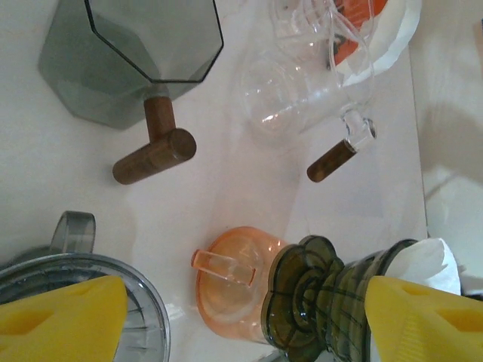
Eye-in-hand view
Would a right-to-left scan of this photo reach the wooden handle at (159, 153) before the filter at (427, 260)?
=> no
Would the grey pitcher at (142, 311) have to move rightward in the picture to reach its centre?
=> yes
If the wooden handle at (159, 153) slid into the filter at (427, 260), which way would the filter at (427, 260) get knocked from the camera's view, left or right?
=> right
